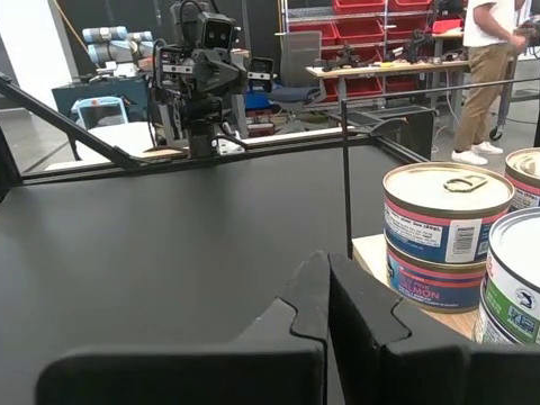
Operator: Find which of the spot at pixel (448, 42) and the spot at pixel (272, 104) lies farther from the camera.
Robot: Looks like the spot at pixel (272, 104).
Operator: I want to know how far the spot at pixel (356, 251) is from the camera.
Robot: I'd estimate 340 mm.
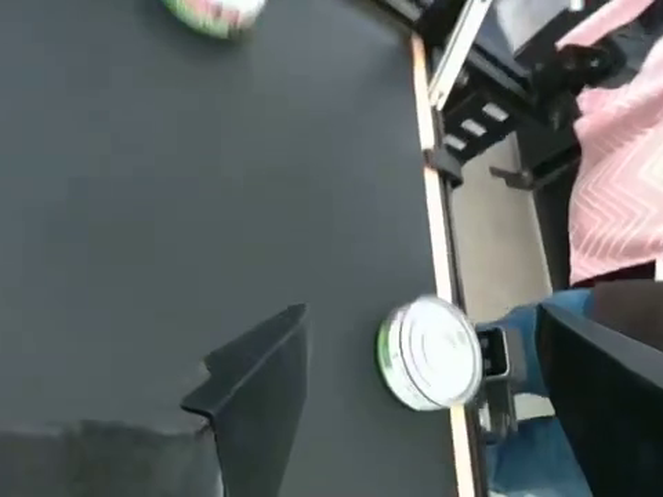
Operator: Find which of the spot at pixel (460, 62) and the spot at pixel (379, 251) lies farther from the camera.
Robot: Looks like the spot at pixel (460, 62).
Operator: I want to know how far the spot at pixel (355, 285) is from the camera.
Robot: I'd estimate 356 mm.
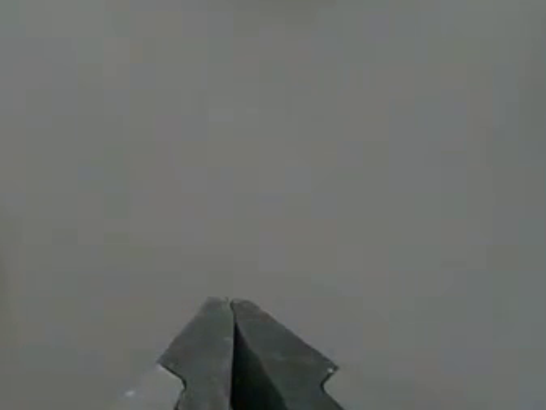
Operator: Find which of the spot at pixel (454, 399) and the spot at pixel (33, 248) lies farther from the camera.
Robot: Looks like the spot at pixel (33, 248).
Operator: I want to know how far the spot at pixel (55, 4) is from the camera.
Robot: I'd estimate 314 mm.
